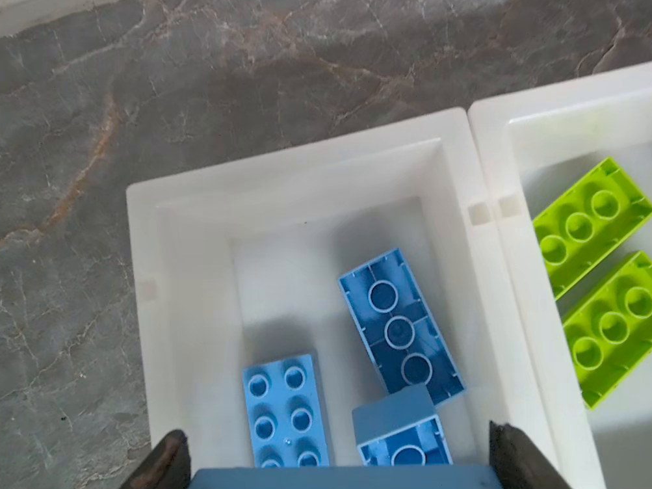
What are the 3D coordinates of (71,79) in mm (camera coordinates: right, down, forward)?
(-144, -88, 251)

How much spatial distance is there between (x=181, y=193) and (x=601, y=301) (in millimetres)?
182

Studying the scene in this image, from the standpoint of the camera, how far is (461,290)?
6.35 inches

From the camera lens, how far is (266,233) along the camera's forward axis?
8.74 inches

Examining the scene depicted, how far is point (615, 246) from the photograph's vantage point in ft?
0.621

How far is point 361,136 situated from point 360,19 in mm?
123

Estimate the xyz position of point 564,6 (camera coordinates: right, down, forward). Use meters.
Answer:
(0.130, -0.121, 0.224)

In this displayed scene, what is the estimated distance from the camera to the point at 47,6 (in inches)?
10.47

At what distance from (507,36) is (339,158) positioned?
14.6cm

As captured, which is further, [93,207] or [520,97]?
[93,207]

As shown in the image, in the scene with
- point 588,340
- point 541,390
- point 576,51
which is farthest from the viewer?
point 576,51

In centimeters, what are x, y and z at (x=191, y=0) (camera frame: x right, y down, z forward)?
(-7.8, -13.3, 25.0)

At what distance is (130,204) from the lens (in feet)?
0.501

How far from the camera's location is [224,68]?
0.791 feet

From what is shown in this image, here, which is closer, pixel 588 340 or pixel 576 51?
pixel 588 340

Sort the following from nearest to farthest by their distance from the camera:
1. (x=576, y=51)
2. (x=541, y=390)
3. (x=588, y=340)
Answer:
1. (x=541, y=390)
2. (x=588, y=340)
3. (x=576, y=51)

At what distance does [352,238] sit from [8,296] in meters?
0.182

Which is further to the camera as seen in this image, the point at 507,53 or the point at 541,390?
the point at 507,53

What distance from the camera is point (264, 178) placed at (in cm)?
14.9

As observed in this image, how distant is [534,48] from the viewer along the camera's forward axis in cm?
22.3

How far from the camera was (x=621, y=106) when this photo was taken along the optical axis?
14.5 centimetres

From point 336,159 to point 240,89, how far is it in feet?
0.386

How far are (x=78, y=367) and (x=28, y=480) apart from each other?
5.3 centimetres
